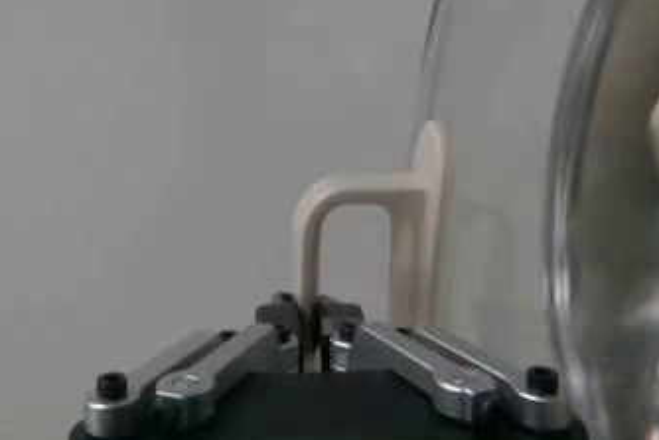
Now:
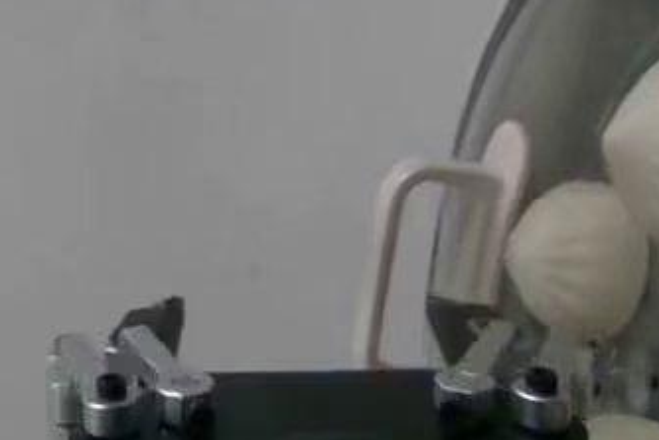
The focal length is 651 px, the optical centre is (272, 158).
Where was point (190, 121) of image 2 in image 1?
[263, 12]
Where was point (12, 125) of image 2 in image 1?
[76, 18]
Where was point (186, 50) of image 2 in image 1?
out of view
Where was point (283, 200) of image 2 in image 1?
[360, 96]
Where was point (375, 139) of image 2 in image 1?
[460, 31]
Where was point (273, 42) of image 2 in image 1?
out of view
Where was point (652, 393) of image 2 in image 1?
out of view
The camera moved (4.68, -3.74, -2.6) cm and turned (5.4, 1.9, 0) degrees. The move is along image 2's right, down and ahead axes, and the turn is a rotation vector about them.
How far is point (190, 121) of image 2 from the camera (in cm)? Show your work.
In image 1: (263, 12)
Lens distortion: small
With the camera's turn undone = (263, 12) rotated by (-5.4, -1.9, 0) degrees = (242, 75)
Shift in x = 242 − 190 = 52 px
Pixels from centre = 242 − 272 = -30 px
Depth = (focal length × move right − pixels from centre × move ahead) / shift = (651 × 4.68 − (-30) × (-2.6)) / 52 = (3046.68 − 78) / 52 = 2968.68 / 52 = 57.1 cm
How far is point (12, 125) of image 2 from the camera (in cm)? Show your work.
In image 1: (76, 18)
Lens distortion: small
With the camera's turn undone = (76, 18) rotated by (-5.4, -1.9, 0) degrees = (55, 80)
Shift in y = 80 − 125 = -45 px
Pixels from centre = 80 − 158 = -78 px
Depth = (focal length × move down − pixels from centre × move ahead) / shift = (651 × (-3.74) − (-78) × (-2.6)) / (-45) = (-2434.74 − 202.8) / (-45) = -2637.54 / (-45) = 58.6 cm
